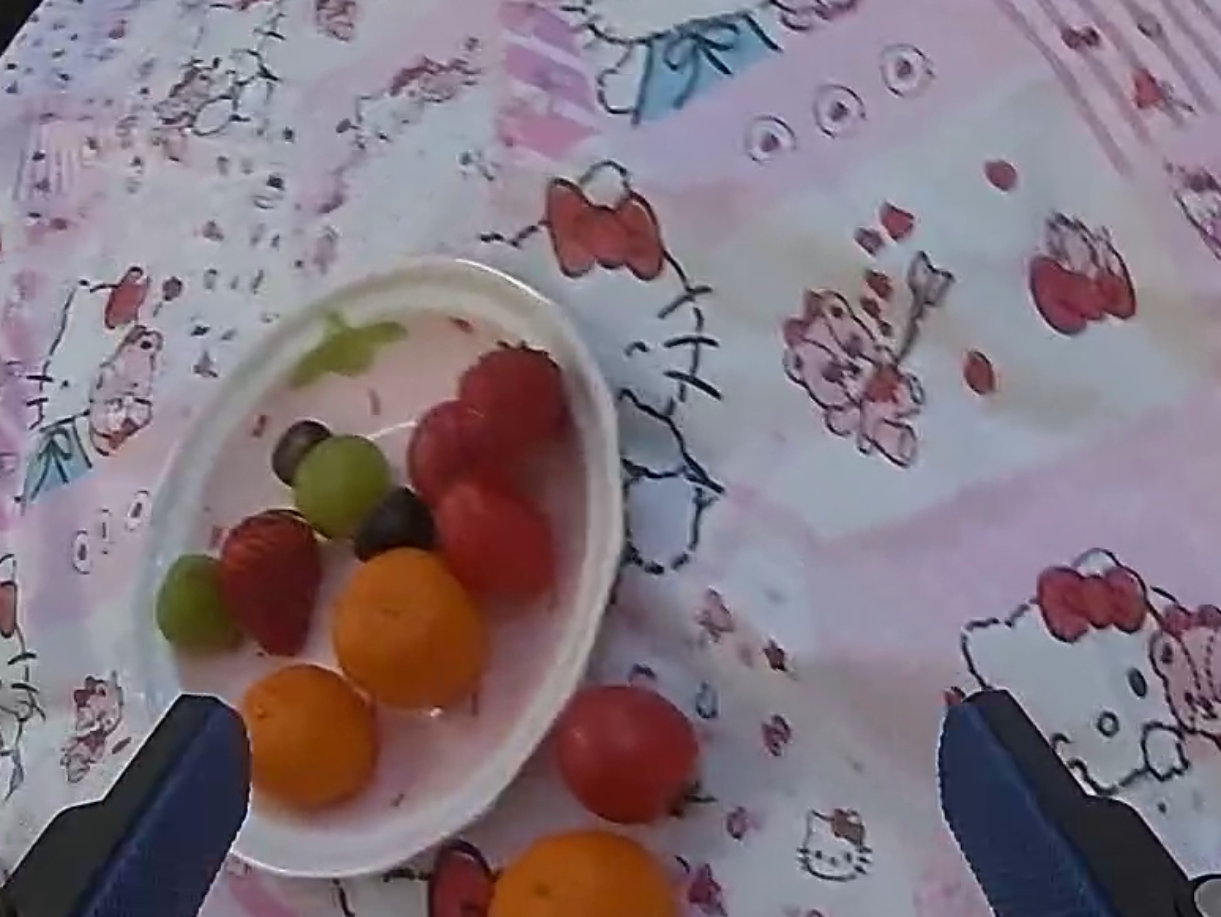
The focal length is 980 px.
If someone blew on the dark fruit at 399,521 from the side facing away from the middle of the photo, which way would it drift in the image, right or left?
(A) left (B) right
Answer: (B) right
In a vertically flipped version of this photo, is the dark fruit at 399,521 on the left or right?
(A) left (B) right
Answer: (A) left
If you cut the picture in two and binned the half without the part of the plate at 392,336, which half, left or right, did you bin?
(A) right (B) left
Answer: (A) right
